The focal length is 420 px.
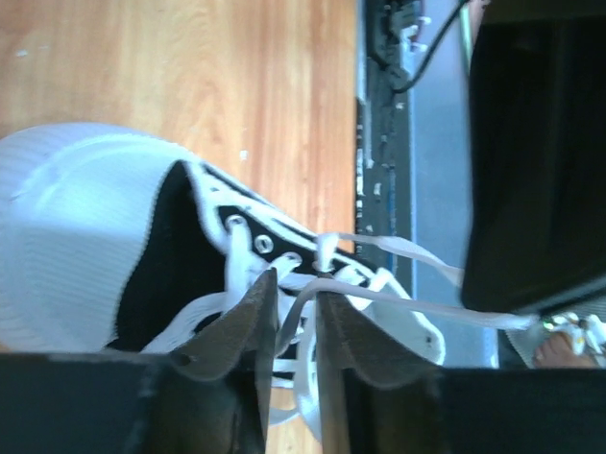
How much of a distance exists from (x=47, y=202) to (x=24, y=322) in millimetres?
35

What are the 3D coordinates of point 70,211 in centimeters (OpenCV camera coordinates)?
(-7.0, -0.5, 12.4)

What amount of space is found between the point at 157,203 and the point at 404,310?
0.164 meters

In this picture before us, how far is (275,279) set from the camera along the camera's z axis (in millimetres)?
135

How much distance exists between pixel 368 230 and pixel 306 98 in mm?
134

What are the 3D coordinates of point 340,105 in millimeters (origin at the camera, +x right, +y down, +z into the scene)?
(31, -102, 350)

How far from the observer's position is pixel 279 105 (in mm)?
281

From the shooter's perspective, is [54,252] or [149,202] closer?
[54,252]

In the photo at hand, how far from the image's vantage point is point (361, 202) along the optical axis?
0.371 meters

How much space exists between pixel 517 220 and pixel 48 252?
0.414 ft

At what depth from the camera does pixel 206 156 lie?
0.734 feet

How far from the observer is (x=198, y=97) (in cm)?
22.1

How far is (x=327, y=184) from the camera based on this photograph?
12.83 inches

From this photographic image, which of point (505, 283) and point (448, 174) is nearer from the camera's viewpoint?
point (505, 283)

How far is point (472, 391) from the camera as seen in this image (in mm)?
33

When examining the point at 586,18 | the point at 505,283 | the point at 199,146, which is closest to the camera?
the point at 586,18

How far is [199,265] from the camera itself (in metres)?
0.158

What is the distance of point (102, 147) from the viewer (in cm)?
13.6

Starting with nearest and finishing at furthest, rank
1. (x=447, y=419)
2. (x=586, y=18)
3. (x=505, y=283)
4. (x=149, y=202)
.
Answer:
1. (x=447, y=419)
2. (x=586, y=18)
3. (x=505, y=283)
4. (x=149, y=202)

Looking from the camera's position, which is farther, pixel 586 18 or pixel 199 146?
pixel 199 146

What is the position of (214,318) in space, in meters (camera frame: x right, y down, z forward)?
(-0.033, 0.034, 0.152)

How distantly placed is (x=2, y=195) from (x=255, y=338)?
0.279ft

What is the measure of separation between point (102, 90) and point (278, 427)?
0.214m
